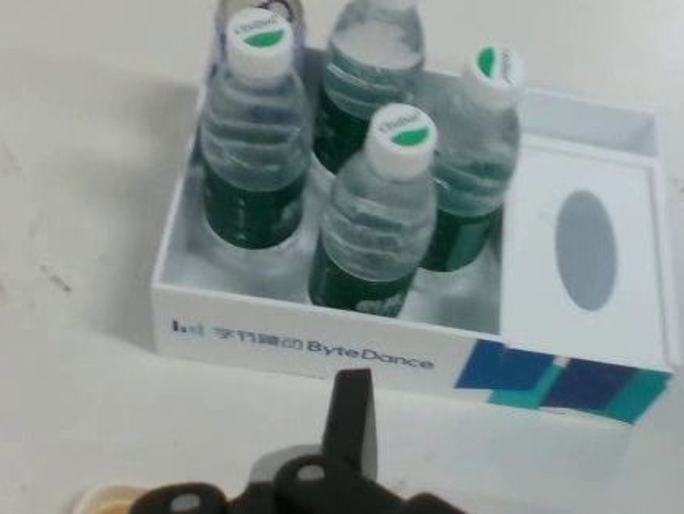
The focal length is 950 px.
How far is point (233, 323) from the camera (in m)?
0.530
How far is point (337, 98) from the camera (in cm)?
56.9
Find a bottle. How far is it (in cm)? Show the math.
Pixel: (379, 215)
Endpoints: (331, 198), (433, 220)
Span in the image = sqrt((433 - 331)^2 + (220 - 198)^2) = 104 px
Physical span: about 5.3 cm
Depth = focal length * physical span / span in the image = 950 * 5.3 / 104 = 48.4 cm
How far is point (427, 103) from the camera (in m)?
0.633
